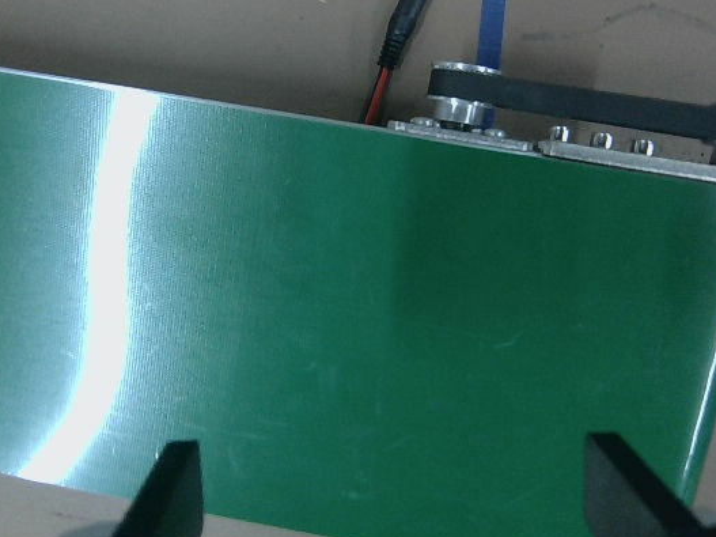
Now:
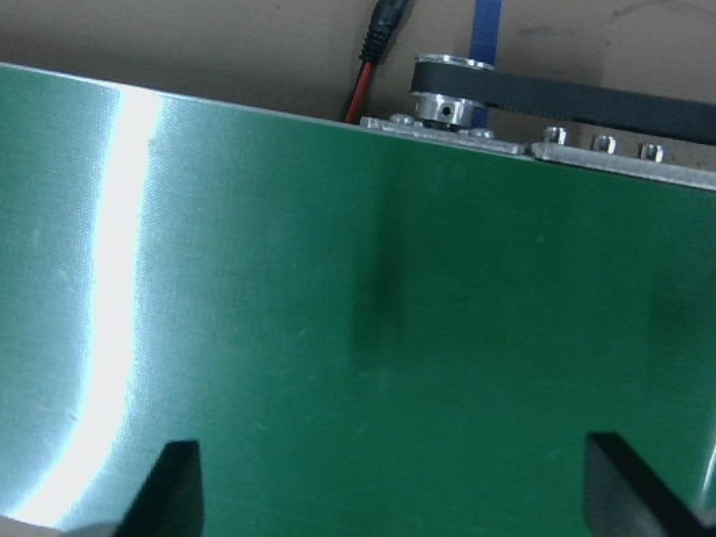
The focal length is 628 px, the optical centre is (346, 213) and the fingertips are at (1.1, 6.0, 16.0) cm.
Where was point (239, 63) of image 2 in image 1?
[265, 69]
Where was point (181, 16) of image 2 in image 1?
[210, 28]
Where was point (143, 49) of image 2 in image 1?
[173, 58]
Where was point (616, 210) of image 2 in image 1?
[613, 198]
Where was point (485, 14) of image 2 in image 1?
[491, 21]
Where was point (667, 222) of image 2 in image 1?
[658, 208]
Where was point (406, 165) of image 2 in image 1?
[424, 162]
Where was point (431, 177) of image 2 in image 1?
[447, 173]
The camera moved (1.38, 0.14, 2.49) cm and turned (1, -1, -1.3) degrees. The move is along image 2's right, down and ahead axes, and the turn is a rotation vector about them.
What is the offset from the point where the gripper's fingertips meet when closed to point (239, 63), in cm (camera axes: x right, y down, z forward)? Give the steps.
In image 1: (265, 69)
Lens distortion: small
Corrected for the turn = (265, 69) rotated by (-1, 1, 1.3) degrees = (280, 79)
Shift in x = 280 - 239 = 41 px
Pixels from centre = 280 - 346 = -66 px
Depth = (focal length · move right - pixels from centre · move ahead) / shift = (628 · 1.38 - (-66) · 2.49) / 41 = (866.64 - (-164.34)) / 41 = 1030.98 / 41 = 25.1 cm
Right of the camera = (x - centre x) · depth / focal length = (239 - 346) · 25.1 / 628 = -4.3 cm
Down from the camera = (y - centre y) · depth / focal length = (63 - 213) · 25.1 / 628 = -6.0 cm
From the fingertips = (right, down, depth) - fingertips = (-4.3, -6.0, 25.1) - (1.1, 6.0, 16.0) = (-5.4, -12.0, 9.1) cm
If I closed now, would that point be between the fingertips? no
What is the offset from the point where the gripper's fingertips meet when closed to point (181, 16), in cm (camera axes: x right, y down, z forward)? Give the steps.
In image 1: (210, 28)
Lens distortion: small
Corrected for the turn = (210, 28) rotated by (-1, 1, 1.3) degrees = (226, 38)
Shift in x = 226 - 181 = 45 px
Pixels from centre = 226 - 346 = -120 px
Depth = (focal length · move right - pixels from centre · move ahead) / shift = (628 · 1.38 - (-120) · 2.49) / 45 = (866.64 - (-298.8)) / 45 = 1165.44 / 45 = 25.9 cm
Right of the camera = (x - centre x) · depth / focal length = (181 - 346) · 25.9 / 628 = -6.8 cm
Down from the camera = (y - centre y) · depth / focal length = (16 - 213) · 25.9 / 628 = -8.1 cm
From the fingertips = (right, down, depth) - fingertips = (-6.8, -8.1, 25.9) - (1.1, 6.0, 16.0) = (-7.9, -14.1, 9.9) cm
If I closed now, would that point be between the fingertips? no
